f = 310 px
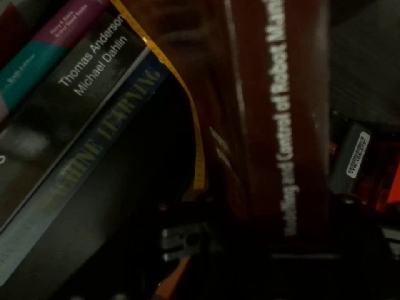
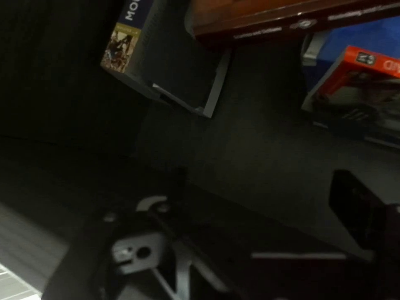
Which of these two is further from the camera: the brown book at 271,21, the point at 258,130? The point at 258,130, it's more distant.
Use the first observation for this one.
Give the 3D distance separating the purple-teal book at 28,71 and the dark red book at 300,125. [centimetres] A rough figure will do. I'd say 18 centimetres.
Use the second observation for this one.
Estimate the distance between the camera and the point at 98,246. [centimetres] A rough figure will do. Depth: 9 centimetres.
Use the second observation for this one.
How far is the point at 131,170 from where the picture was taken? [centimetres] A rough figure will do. It's 40 centimetres away.
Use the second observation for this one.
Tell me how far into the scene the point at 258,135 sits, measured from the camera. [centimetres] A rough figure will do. 46 centimetres or so.
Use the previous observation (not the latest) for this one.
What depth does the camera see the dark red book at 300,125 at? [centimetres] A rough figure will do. 8 centimetres.
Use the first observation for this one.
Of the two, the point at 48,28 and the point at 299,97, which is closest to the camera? The point at 299,97, it seems.
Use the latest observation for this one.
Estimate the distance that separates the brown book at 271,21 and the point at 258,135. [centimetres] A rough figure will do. About 26 centimetres apart.
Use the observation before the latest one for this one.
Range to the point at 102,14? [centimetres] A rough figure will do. Approximately 20 centimetres.
